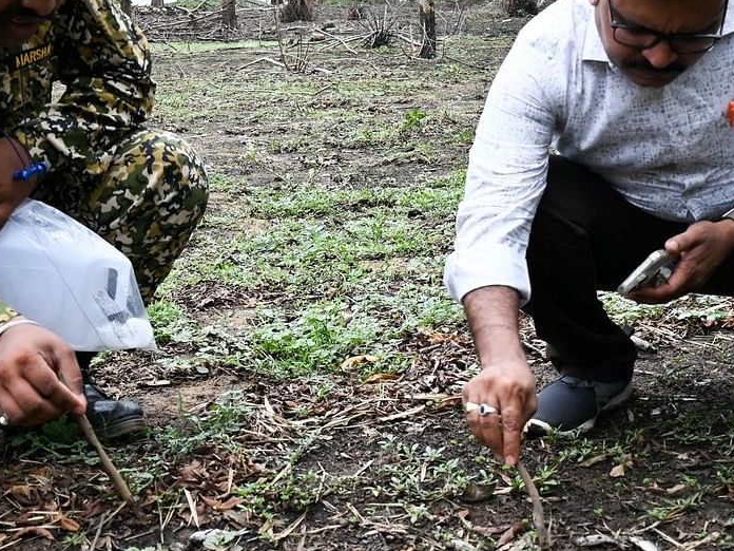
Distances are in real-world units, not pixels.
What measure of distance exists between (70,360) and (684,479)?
51.2 inches

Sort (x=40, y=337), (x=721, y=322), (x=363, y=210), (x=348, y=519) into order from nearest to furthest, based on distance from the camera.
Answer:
(x=40, y=337), (x=348, y=519), (x=721, y=322), (x=363, y=210)

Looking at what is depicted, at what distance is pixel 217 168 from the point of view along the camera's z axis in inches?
265

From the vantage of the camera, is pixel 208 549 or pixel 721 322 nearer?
pixel 208 549

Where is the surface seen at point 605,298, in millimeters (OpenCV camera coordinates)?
(760, 72, 3765)

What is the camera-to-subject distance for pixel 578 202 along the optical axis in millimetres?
2596

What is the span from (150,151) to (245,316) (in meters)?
1.15

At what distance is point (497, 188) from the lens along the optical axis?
7.94ft

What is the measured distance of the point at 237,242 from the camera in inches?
194

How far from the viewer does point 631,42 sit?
231cm

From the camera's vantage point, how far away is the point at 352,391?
3.12 meters

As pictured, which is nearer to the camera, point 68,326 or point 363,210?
point 68,326

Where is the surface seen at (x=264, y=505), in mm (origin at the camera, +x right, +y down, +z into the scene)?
(-218, 485, 2487)

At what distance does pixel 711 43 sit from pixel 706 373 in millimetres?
1069

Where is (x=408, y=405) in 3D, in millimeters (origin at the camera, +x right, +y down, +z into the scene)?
(105, 331, 2992)

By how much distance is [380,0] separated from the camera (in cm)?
2536

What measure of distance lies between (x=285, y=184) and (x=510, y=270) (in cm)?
397

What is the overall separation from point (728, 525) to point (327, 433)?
96 cm

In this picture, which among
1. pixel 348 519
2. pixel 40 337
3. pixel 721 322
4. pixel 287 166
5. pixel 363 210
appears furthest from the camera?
pixel 287 166

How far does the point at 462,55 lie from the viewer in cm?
1365

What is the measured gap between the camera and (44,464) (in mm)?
2653

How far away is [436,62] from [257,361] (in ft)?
32.0

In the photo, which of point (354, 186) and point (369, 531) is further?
point (354, 186)
